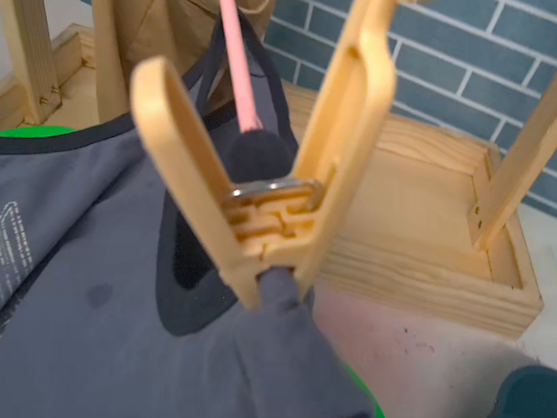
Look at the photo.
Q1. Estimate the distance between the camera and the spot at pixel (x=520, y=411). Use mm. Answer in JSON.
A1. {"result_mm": 380}

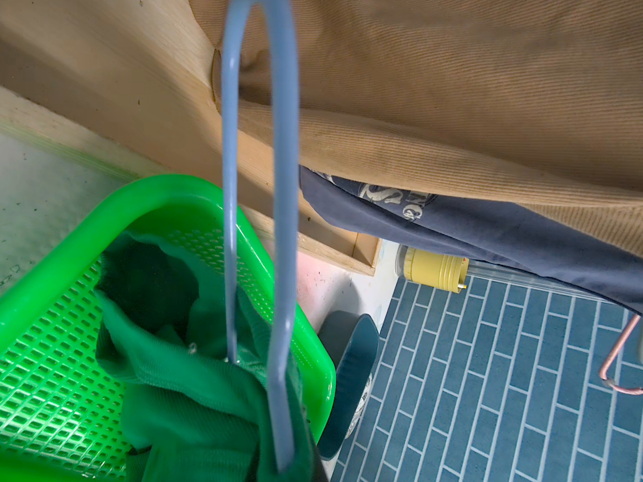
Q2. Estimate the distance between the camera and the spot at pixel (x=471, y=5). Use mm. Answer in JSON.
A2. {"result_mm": 184}

